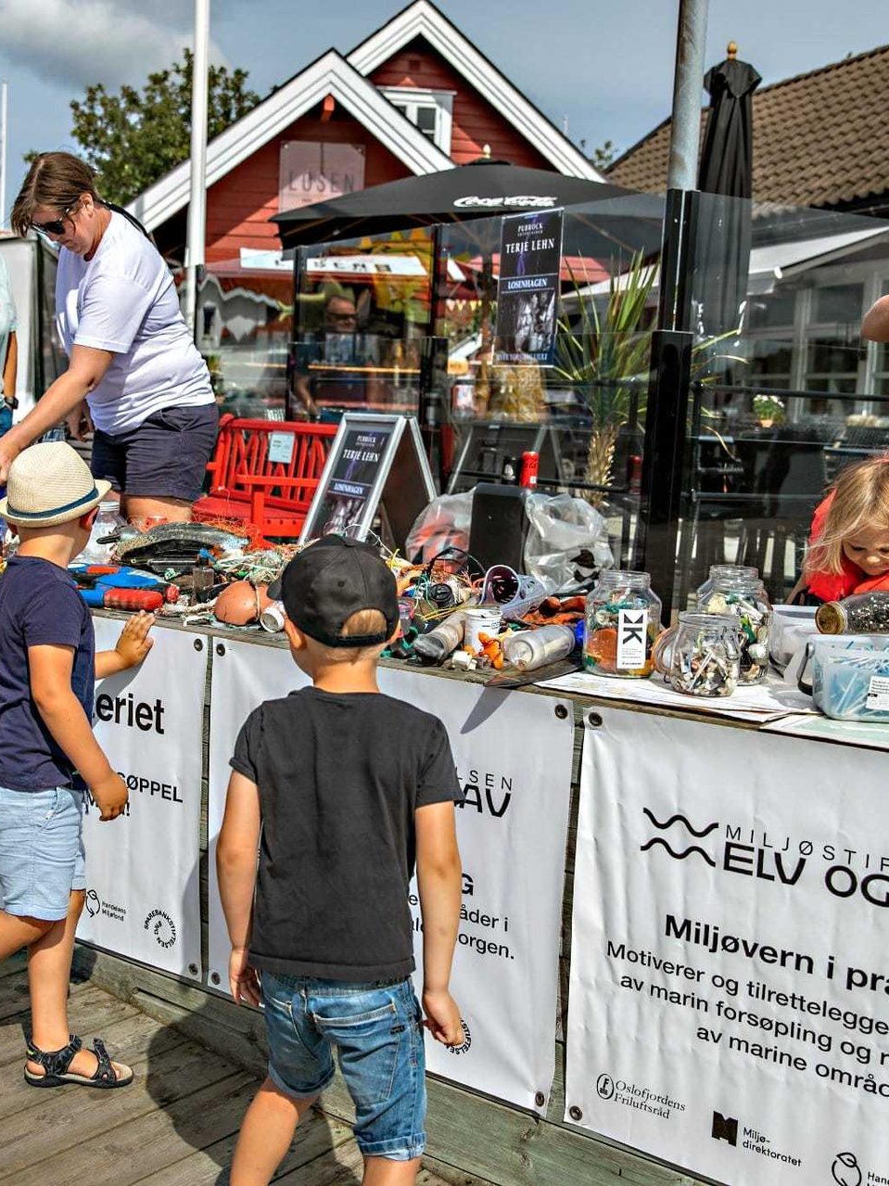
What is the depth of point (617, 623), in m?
2.980
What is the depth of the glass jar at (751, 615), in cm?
306.4
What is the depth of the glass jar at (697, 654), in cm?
271.9
